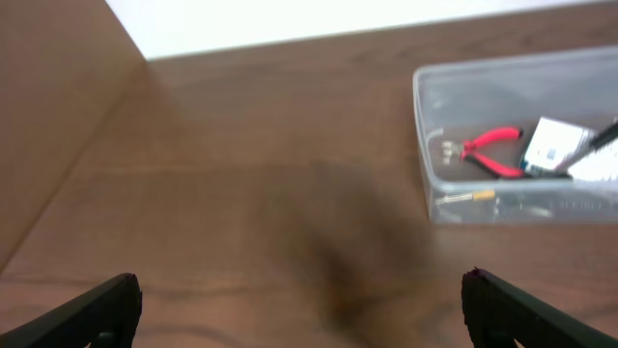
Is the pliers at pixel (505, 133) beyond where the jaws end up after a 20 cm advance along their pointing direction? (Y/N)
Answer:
Y
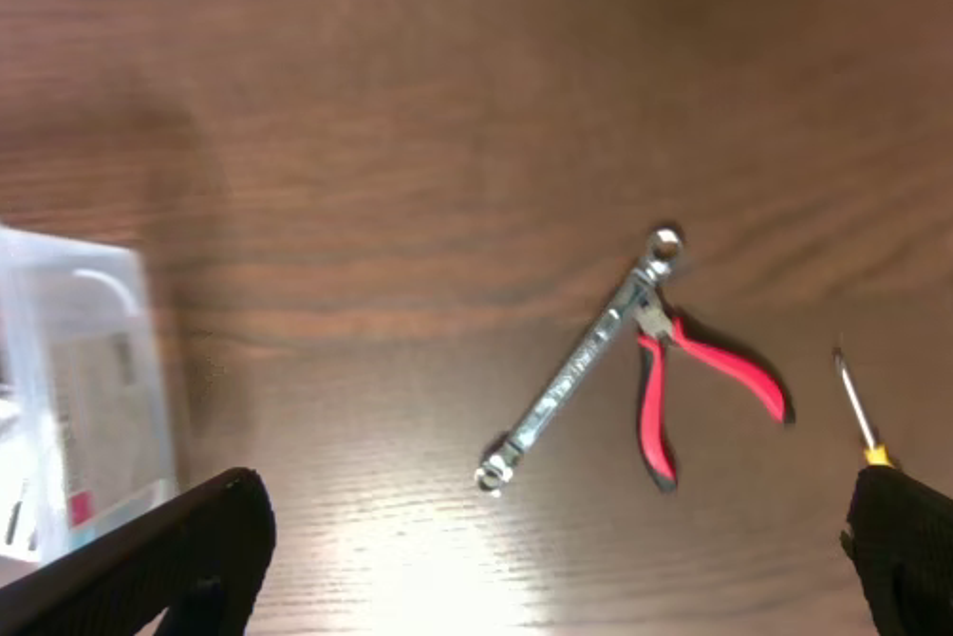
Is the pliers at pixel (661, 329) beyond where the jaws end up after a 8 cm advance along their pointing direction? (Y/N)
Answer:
Y
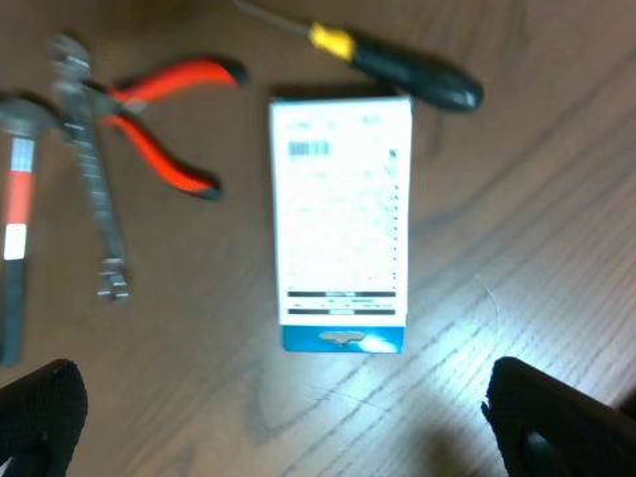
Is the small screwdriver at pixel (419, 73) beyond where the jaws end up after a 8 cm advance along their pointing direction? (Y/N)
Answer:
Y
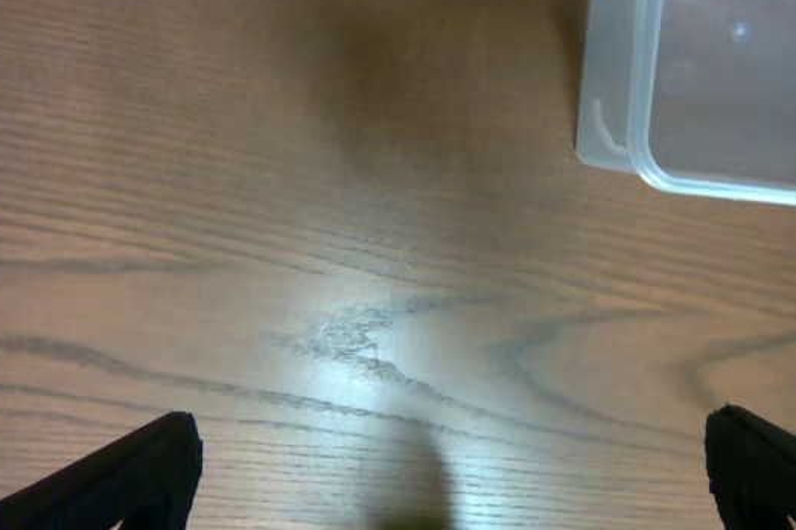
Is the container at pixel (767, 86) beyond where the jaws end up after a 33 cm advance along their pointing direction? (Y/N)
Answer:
N
